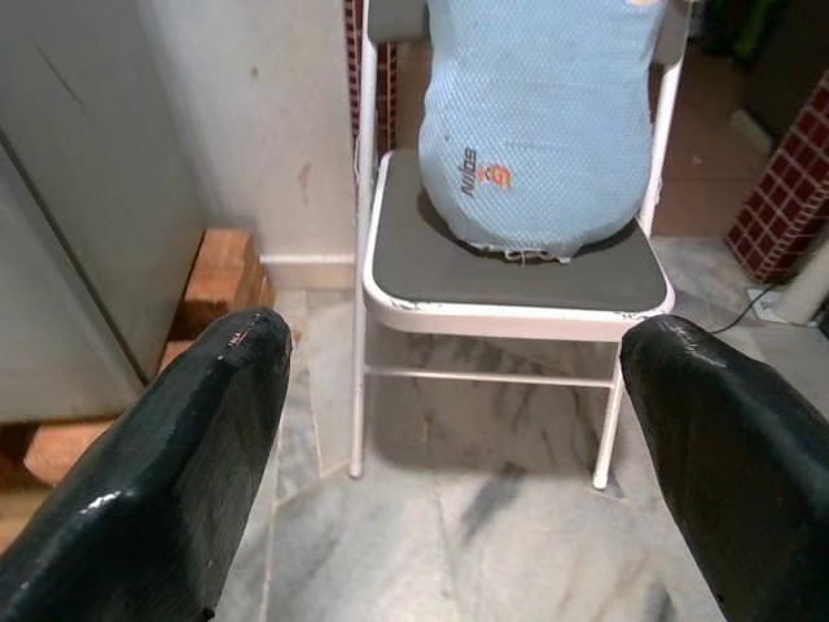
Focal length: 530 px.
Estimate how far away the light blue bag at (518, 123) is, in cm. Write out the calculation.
True size ≈ 28.3 cm
Endpoints: (424, 117), (651, 133)
Size in the image = √((651 − 424)² + (133 − 117)²) = 228 px
Distance = focal length × true size / size in the image = 530 × 28.3 / 228 = 65.8 cm
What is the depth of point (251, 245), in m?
0.999
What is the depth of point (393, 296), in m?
0.593
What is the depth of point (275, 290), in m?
1.134
